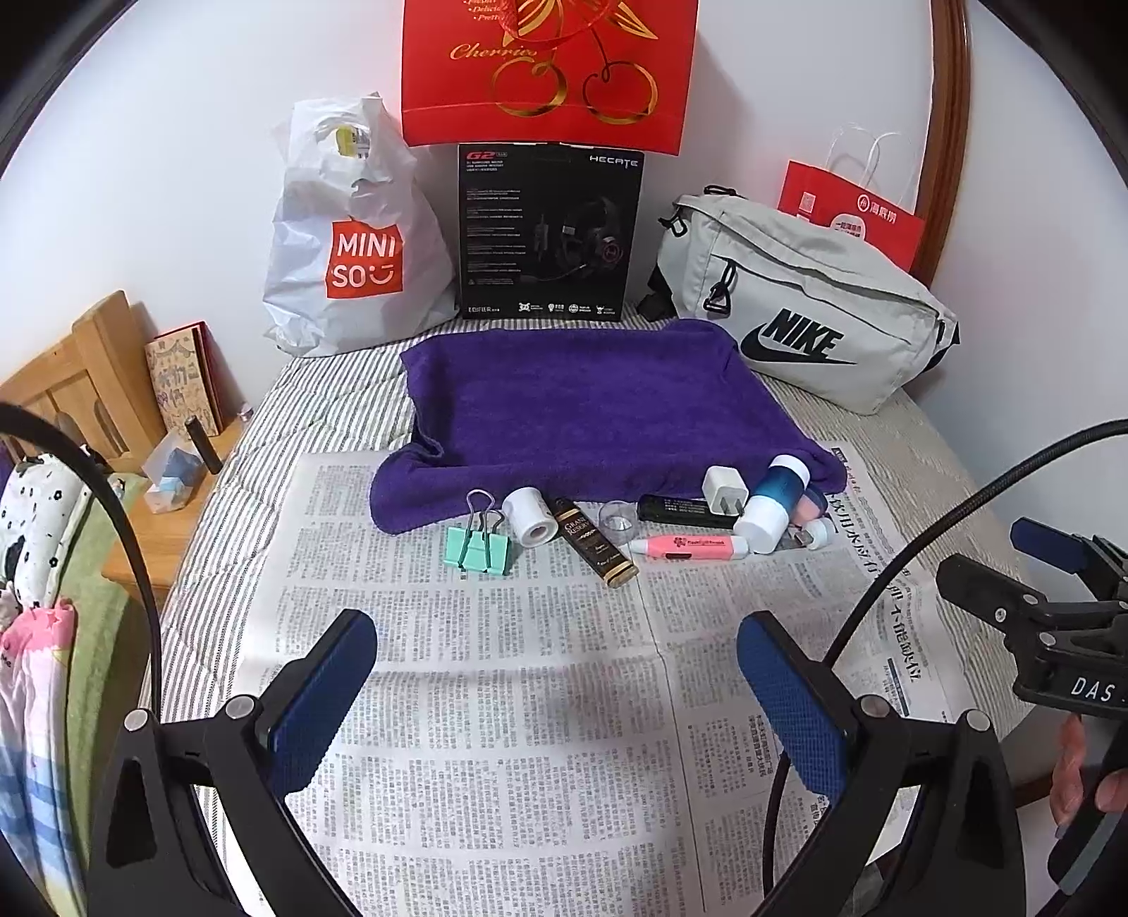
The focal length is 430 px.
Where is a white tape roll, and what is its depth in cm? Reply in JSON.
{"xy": [534, 527], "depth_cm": 28.3}
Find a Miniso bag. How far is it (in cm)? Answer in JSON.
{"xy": [362, 271], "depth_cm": 37.8}
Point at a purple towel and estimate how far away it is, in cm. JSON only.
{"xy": [569, 412], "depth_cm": 39.6}
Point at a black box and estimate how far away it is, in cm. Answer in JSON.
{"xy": [546, 214], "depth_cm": 43.0}
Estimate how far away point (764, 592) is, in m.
0.278
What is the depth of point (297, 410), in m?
0.393
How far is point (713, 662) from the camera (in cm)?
23.9
